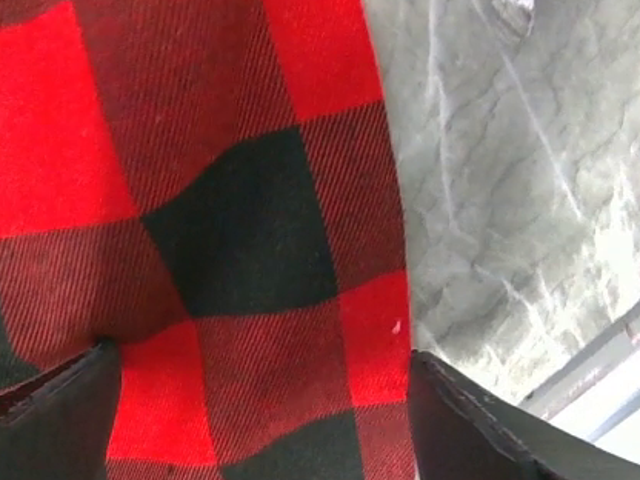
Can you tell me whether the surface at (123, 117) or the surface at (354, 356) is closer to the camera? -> the surface at (123, 117)
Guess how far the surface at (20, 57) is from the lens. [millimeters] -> roughly 114 millimetres
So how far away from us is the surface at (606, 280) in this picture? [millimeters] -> roughly 149 millimetres
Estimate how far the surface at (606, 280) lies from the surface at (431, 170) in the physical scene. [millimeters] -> roughly 54 millimetres
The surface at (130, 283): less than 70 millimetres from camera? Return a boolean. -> false
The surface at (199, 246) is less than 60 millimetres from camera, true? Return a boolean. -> false
